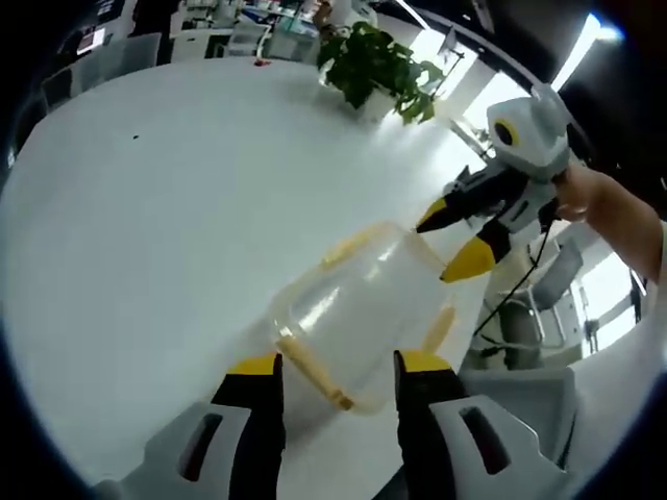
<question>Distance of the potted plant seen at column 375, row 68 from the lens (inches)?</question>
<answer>~15.4 inches</answer>
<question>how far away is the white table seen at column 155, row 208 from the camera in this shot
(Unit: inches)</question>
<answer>~7.3 inches</answer>
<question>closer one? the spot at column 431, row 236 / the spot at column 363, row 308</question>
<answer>the spot at column 363, row 308</answer>
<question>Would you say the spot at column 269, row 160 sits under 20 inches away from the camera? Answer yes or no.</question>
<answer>yes</answer>
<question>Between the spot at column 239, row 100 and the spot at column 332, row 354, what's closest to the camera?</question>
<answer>the spot at column 332, row 354</answer>
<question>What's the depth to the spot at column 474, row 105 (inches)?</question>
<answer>~141.2 inches</answer>
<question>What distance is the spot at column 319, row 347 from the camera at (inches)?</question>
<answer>~7.7 inches</answer>
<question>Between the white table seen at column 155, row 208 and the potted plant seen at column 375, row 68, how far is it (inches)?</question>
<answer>~20.9 inches</answer>
